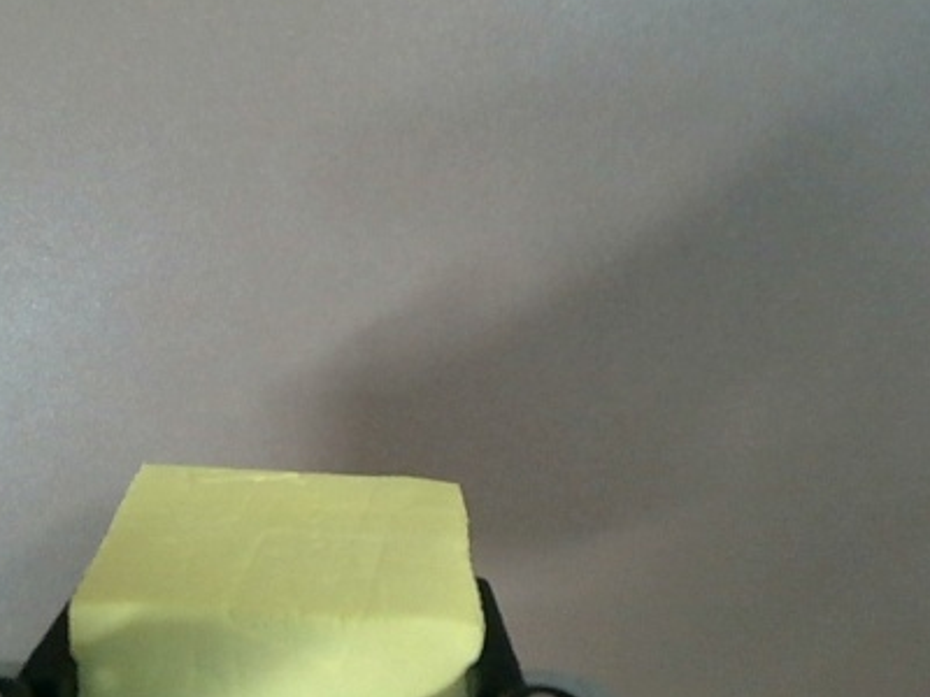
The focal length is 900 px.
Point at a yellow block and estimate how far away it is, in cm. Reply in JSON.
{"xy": [280, 628], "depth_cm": 12.5}
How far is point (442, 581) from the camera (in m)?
0.14
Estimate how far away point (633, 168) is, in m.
0.25
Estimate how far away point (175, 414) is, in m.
0.26
